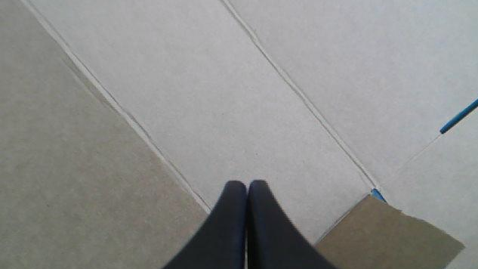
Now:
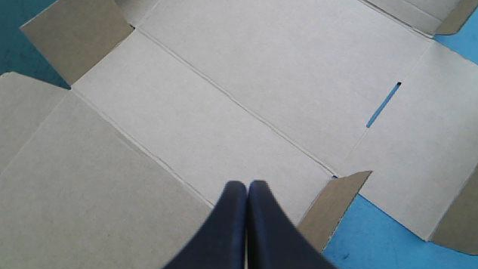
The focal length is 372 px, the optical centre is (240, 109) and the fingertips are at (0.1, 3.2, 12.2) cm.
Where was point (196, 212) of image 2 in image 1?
[177, 205]
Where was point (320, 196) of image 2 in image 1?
[348, 215]
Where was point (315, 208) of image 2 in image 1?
[339, 228]
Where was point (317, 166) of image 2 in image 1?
[356, 171]
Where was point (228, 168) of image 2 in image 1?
[232, 150]
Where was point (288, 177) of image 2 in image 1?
[313, 180]
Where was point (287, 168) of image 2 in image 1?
[314, 166]
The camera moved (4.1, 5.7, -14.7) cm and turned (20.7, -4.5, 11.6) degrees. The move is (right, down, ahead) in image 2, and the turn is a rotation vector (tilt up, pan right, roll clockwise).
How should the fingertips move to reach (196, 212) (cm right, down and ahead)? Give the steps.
In image 1: (177, 205)
Lens distortion: small
With the camera's turn undone = (177, 205) rotated by (-20.7, 4.5, -11.6) degrees = (237, 379)
Shift in y = 379 − 212 = 167 px
Pixels from centre = 379 − 109 = 270 px
Depth = (focal length × move down − pixels from centre × move ahead) / shift = (372 × 5.7 − 270 × (-14.7)) / 167 = (2120.4 − (-3969)) / 167 = 6089.4 / 167 = 36.5 cm
Right of the camera = (x − centre x) × depth / focal length = (196 − 240) × 36.5 / 372 = -4.3 cm
Down from the camera = (y − centre y) × depth / focal length = (212 − 109) × 36.5 / 372 = 10.1 cm
Offset = (right, down, depth) − fingertips = (-4.3, 10.1, 36.5) − (0.1, 3.2, 12.2) = (-4.4, 6.9, 24.3) cm
Between the fingers? no
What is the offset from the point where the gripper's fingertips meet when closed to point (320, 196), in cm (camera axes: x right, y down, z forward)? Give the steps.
In image 1: (348, 215)
Lens distortion: small
With the camera's turn undone = (348, 215) rotated by (-20.7, 4.5, -11.6) degrees = (443, 356)
Shift in y = 356 − 196 = 160 px
Pixels from centre = 356 − 109 = 247 px
Depth = (focal length × move down − pixels from centre × move ahead) / shift = (372 × 5.7 − 247 × (-14.7)) / 160 = (2120.4 − (-3630.9)) / 160 = 5751.3 / 160 = 35.9 cm
Right of the camera = (x − centre x) × depth / focal length = (320 − 240) × 35.9 / 372 = 7.7 cm
Down from the camera = (y − centre y) × depth / focal length = (196 − 109) × 35.9 / 372 = 8.4 cm
Offset = (right, down, depth) − fingertips = (7.7, 8.4, 35.9) − (0.1, 3.2, 12.2) = (7.6, 5.2, 23.7) cm
Between the fingers? no
